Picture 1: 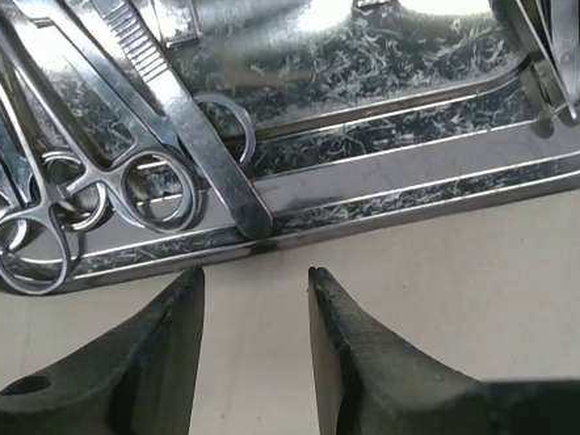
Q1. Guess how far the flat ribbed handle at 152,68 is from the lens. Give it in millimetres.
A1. roughly 154 millimetres

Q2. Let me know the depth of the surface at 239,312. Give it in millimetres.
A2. roughly 184 millimetres

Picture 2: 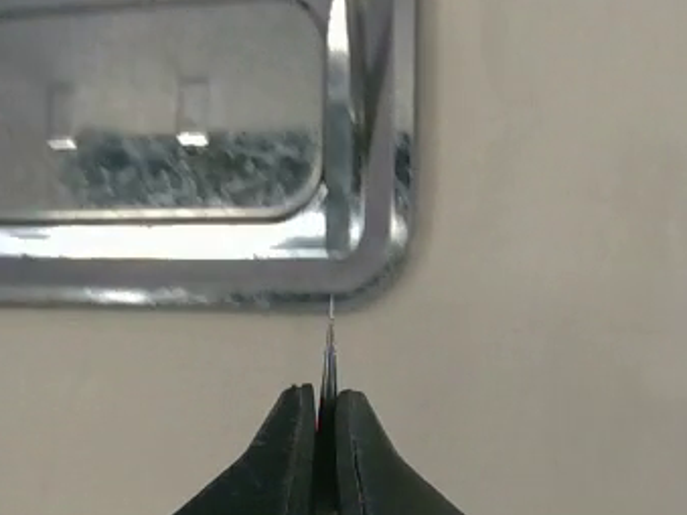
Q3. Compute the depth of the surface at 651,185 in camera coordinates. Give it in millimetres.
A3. roughly 292 millimetres

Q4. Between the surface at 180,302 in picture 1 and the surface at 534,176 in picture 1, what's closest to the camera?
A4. the surface at 180,302 in picture 1

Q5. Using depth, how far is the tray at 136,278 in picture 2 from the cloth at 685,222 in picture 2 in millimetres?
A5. roughly 214 millimetres

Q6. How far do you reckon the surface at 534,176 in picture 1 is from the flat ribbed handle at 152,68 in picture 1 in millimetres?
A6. roughly 129 millimetres

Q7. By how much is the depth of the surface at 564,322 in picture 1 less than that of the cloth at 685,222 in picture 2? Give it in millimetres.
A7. 96 millimetres

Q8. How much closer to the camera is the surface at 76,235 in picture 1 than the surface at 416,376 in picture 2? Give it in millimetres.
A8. 134 millimetres

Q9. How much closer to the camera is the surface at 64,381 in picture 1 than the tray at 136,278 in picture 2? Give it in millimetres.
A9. 258 millimetres

